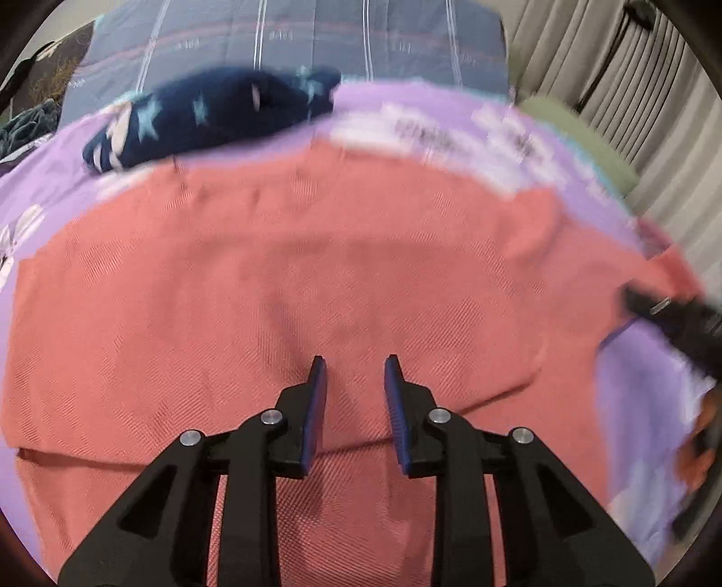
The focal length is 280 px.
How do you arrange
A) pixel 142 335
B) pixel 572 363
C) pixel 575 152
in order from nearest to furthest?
pixel 142 335 → pixel 572 363 → pixel 575 152

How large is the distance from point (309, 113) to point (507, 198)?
0.734 feet

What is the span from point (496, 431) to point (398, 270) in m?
0.103

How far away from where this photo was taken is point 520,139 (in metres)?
0.453

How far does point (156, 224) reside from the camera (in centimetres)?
13.8

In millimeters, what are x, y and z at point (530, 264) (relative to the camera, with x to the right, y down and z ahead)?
(121, -21, 168)

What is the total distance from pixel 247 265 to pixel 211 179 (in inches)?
3.39

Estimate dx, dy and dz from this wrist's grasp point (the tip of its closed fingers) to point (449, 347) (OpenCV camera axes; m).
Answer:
(0.046, -0.009, 0.002)

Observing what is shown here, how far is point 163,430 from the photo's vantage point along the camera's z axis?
87 mm

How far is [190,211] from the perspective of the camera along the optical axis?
0.147m

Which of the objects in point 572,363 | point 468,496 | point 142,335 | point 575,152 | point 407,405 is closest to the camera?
point 468,496

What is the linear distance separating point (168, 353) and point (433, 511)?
142mm

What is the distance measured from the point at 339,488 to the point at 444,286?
116 mm

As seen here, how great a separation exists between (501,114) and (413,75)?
13.09 inches

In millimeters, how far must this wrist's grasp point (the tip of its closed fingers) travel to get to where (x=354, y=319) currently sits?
24

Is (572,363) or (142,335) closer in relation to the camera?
(142,335)

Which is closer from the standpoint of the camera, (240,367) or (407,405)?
(407,405)

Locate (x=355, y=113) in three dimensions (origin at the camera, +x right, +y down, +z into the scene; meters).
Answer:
(-0.003, -0.232, 0.302)

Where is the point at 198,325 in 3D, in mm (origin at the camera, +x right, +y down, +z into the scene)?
(-75, 14, 115)

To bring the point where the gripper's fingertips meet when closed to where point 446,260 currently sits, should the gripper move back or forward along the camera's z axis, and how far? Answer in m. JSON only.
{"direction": "forward", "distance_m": 0.030}

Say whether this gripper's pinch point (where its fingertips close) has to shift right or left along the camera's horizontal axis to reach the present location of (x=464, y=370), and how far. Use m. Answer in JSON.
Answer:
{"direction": "right", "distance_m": 0.053}

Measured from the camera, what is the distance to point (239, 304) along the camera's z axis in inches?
4.90

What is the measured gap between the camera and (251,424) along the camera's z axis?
0.071 meters

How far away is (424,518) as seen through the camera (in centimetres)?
9.4

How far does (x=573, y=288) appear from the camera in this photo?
172mm

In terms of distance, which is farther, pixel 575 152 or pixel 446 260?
pixel 575 152

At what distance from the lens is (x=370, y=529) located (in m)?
0.089
